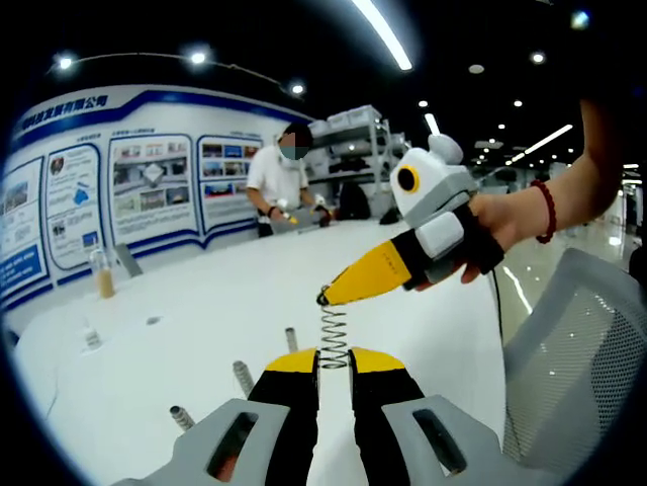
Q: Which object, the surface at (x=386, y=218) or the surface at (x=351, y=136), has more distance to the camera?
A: surface at (x=351, y=136)
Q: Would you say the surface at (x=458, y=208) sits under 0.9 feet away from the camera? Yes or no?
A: Yes
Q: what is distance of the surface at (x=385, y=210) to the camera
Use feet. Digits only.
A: 7.6
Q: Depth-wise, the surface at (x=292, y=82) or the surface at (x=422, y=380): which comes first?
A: surface at (x=422, y=380)
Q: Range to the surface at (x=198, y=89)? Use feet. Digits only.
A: 5.3
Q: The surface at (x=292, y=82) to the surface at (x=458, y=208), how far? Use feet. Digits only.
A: 11.5
